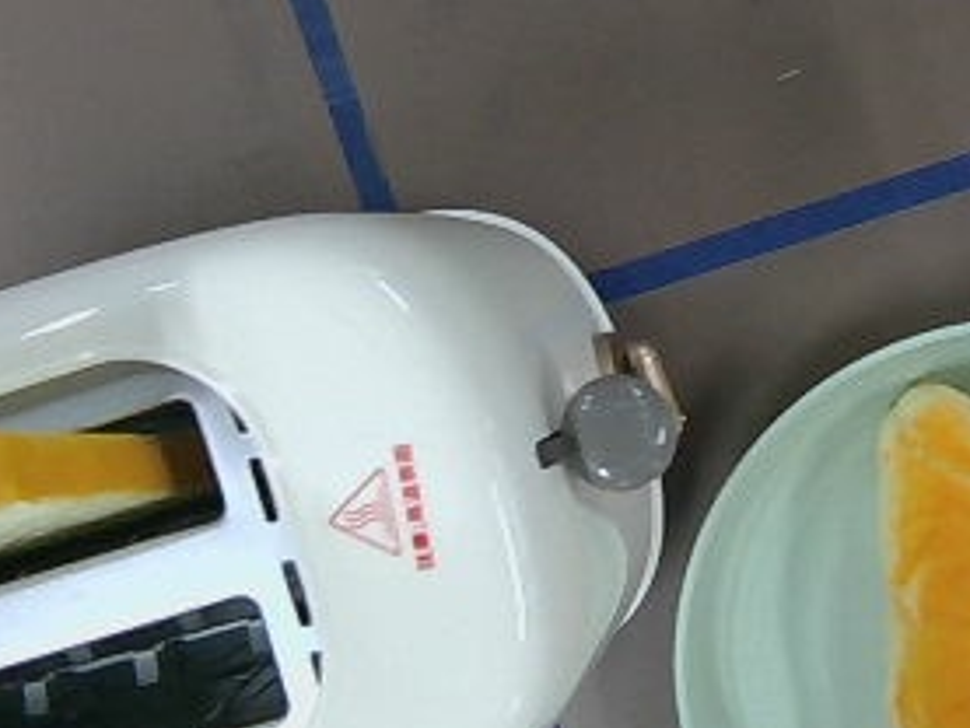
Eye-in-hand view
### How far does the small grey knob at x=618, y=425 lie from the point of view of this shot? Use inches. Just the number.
13.3

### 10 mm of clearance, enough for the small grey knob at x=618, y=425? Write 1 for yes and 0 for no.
0

